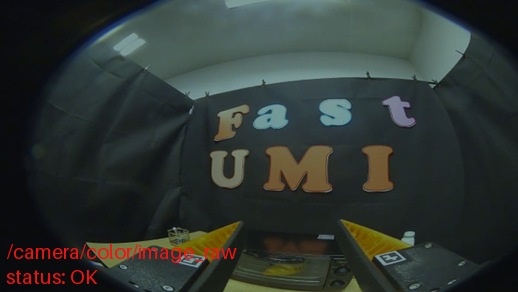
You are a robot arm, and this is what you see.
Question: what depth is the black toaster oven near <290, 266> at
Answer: The black toaster oven near <290, 266> sits about 30.9 cm away.

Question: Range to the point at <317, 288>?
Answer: Roughly 27.2 cm.

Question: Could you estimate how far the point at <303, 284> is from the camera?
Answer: The point at <303, 284> sits about 28.4 cm away.

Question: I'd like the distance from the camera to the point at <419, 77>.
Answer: The camera is 134.1 cm from the point at <419, 77>.

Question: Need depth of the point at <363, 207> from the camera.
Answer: 69.8 cm from the camera.

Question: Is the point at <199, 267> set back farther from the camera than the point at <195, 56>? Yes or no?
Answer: no

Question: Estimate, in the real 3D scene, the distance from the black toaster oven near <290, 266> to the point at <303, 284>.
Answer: They're about 7.5 cm apart.

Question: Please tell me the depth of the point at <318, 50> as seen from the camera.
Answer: I'd say 184.6 cm.

